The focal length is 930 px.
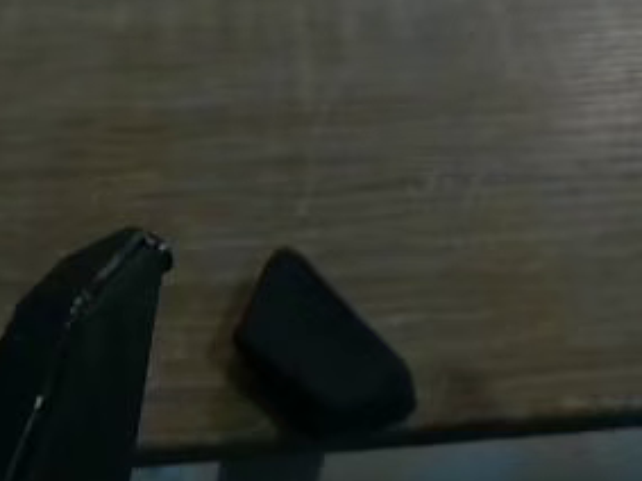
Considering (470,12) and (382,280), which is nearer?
(382,280)

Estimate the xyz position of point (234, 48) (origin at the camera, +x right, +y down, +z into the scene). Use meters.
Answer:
(-0.019, -0.043, 0.202)

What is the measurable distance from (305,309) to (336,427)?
0.020 meters

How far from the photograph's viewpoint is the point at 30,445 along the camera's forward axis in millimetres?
72

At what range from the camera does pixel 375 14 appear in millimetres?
206

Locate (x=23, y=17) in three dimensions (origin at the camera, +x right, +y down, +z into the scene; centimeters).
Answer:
(-6.8, -5.1, 20.9)

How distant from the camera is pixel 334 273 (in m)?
0.170

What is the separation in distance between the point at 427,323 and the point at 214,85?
0.071 meters

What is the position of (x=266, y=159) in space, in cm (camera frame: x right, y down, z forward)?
(-1.1, -1.6, 18.4)

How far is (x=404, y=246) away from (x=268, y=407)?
0.129ft

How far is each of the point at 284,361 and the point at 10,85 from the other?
0.094 metres

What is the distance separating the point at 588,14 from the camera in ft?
0.669

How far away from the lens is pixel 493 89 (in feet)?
0.631

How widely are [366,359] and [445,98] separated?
2.65 inches

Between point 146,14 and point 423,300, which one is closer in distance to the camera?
point 423,300

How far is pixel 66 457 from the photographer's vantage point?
78 millimetres

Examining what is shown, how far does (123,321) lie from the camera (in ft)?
0.315

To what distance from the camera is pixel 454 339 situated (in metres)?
0.162

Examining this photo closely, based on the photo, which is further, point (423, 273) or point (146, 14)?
point (146, 14)

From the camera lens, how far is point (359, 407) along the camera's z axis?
5.75 inches

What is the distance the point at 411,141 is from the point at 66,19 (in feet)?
0.281
